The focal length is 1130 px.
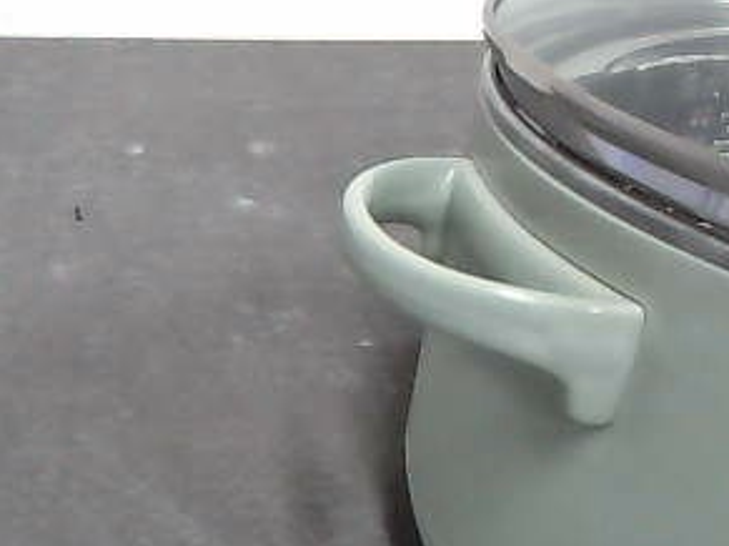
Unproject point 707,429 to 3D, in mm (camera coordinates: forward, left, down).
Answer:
(199, -58, 27)

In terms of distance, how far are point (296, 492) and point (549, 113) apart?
6.28 inches

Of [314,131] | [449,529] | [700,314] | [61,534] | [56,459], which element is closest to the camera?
[700,314]

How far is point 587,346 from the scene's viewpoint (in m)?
0.203

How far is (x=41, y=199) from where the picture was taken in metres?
0.513

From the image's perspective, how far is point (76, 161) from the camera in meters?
0.555

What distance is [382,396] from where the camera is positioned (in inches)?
15.31

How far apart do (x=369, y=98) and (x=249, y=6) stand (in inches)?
5.74

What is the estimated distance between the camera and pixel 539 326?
0.203 m

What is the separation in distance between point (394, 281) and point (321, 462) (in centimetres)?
14.8

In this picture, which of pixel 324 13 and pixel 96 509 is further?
pixel 324 13

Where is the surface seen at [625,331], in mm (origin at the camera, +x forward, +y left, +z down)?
(201, -44, 10)

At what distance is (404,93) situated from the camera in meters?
0.671

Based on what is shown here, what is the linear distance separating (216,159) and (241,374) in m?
0.202

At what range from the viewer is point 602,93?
30.7 centimetres

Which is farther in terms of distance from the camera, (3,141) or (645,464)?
(3,141)

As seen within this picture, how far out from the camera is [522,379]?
0.760 feet

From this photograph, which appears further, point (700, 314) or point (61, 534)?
point (61, 534)

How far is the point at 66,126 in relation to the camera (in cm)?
59.6

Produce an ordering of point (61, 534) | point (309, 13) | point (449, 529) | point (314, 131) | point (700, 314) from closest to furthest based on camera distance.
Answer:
1. point (700, 314)
2. point (449, 529)
3. point (61, 534)
4. point (314, 131)
5. point (309, 13)

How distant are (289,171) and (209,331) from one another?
159 millimetres

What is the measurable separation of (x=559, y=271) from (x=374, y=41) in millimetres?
570

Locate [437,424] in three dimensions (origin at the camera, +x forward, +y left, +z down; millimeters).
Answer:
(279, -18, 37)
